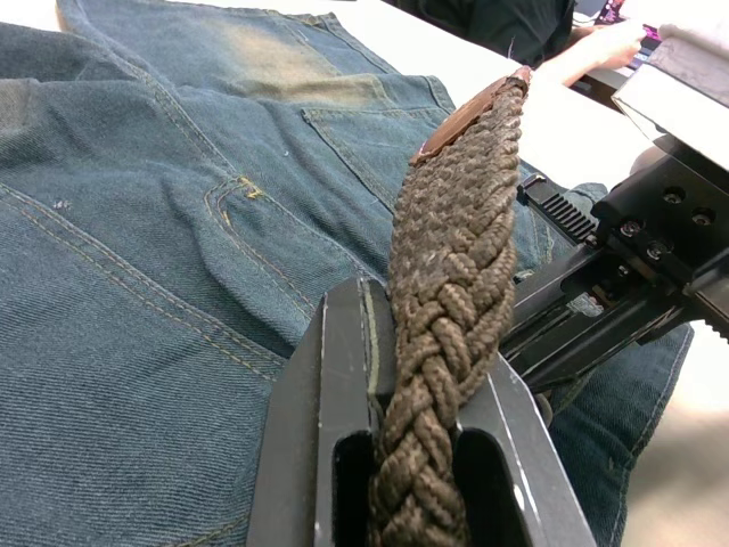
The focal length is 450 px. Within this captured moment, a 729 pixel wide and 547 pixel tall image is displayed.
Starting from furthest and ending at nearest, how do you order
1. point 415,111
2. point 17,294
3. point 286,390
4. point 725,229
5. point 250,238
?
1. point 415,111
2. point 250,238
3. point 17,294
4. point 725,229
5. point 286,390

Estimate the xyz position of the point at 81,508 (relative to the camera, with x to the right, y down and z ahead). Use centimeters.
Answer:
(-8.0, 6.8, 12.8)

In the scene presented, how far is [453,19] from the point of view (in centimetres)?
97.9

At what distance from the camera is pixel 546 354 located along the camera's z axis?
14.3 cm

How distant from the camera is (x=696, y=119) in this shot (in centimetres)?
9.7

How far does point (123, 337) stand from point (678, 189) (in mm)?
195

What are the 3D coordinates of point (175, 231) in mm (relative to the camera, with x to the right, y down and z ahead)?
(-90, -19, 216)

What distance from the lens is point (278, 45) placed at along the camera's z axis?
18.40 inches

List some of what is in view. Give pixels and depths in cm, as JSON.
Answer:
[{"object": "belt", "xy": [456, 262], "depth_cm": 6.5}]

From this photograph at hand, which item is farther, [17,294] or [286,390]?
[17,294]

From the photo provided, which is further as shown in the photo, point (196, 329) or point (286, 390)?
point (196, 329)

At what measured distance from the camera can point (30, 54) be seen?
28.2 cm

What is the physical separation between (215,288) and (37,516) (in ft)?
0.32

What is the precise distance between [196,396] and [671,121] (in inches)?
6.50

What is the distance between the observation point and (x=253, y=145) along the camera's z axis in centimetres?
29.6

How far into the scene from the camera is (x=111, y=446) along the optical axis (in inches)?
5.64

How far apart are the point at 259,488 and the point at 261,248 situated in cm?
17.9

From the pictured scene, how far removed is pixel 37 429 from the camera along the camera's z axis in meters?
0.14
